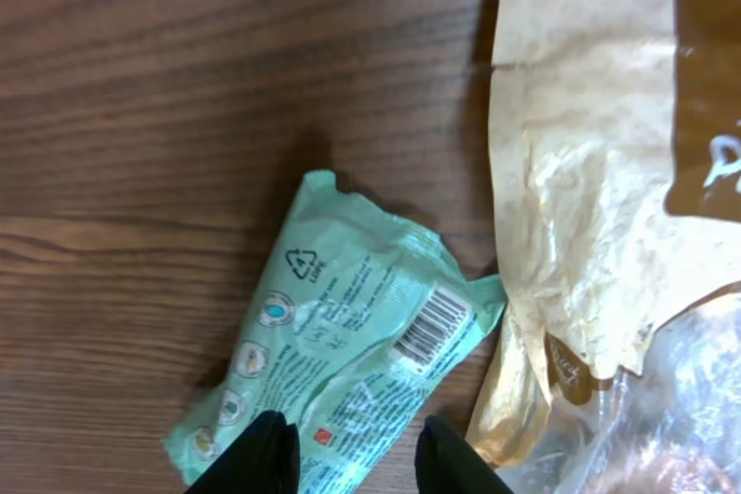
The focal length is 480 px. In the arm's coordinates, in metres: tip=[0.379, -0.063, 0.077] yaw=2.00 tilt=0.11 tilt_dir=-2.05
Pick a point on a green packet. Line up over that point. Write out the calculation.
Green packet: pixel (349, 355)
Where the gripper would land: (359, 321)
Offset right in the image ≈ -0.002 m
Offset up in the image ≈ -0.011 m
Image right, in the arm's axes = (cos(yaw), sin(yaw)) = (cos(2.00), sin(2.00)) = (-0.416, 0.909)
Image up, in the arm's axes = (-sin(yaw), cos(yaw)) = (-0.909, -0.416)
Move = offset right * image right + offset up * image up = -0.002 * (-0.416, 0.909) + (-0.011) * (-0.909, -0.416) = (0.011, 0.003) m
Target = tip + move = (0.379, -0.063) + (0.011, 0.003) = (0.390, -0.060) m
Distance to move = sqrt(0.011^2 + 0.003^2) = 0.011 m
Lined up to begin with (within 0.02 m)? 0.011 < 0.02, so yes
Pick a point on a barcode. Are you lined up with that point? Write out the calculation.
Barcode: pixel (432, 324)
Where the gripper would land: (359, 321)
Offset right in the image ≈ 0.022 m
Offset up in the image ≈ -0.001 m
Image right, in the arm's axes = (cos(yaw), sin(yaw)) = (cos(2.00), sin(2.00)) = (-0.416, 0.909)
Image up, in the arm's axes = (-sin(yaw), cos(yaw)) = (-0.909, -0.416)
Move = offset right * image right + offset up * image up = 0.022 * (-0.416, 0.909) + (-0.001) * (-0.909, -0.416) = (-0.008, 0.020) m
Target = tip + move = (0.379, -0.063) + (-0.008, 0.020) = (0.371, -0.043) m
Distance to move = sqrt((-0.008)^2 + 0.020^2) = 0.022 m
Lined up (within 0.02 m)? 0.022 >= 0.02, so no
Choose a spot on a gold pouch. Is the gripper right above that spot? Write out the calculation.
Gold pouch: pixel (586, 178)
Where the gripper would land: (359, 321)
Offset right in the image ≈ 0.058 m
Offset up in the image ≈ 0.043 m
Image right, in the arm's axes = (cos(yaw), sin(yaw)) = (cos(2.00), sin(2.00)) = (-0.416, 0.909)
Image up, in the arm's axes = (-sin(yaw), cos(yaw)) = (-0.909, -0.416)
Move = offset right * image right + offset up * image up = 0.058 * (-0.416, 0.909) + 0.043 * (-0.909, -0.416) = (-0.063, 0.035) m
Target = tip + move = (0.379, -0.063) + (-0.063, 0.035) = (0.316, -0.028) m
Distance to move = sqrt((-0.063)^2 + 0.035^2) = 0.072 m
Lined up (within 0.02 m)? 0.072 >= 0.02, so no
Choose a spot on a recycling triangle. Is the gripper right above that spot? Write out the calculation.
Recycling triangle: pixel (306, 264)
Where the gripper would land: (359, 321)
Offset right in the image ≈ -0.015 m
Offset up in the image ≈ 0.016 m
Image right, in the arm's axes = (cos(yaw), sin(yaw)) = (cos(2.00), sin(2.00)) = (-0.416, 0.909)
Image up, in the arm's axes = (-sin(yaw), cos(yaw)) = (-0.909, -0.416)
Move = offset right * image right + offset up * image up = -0.015 * (-0.416, 0.909) + 0.016 * (-0.909, -0.416) = (-0.008, -0.020) m
Target = tip + move = (0.379, -0.063) + (-0.008, -0.020) = (0.371, -0.083) m
Distance to move = sqrt((-0.008)^2 + (-0.020)^2) = 0.022 m
Lined up (within 0.02 m)? 0.022 >= 0.02, so no
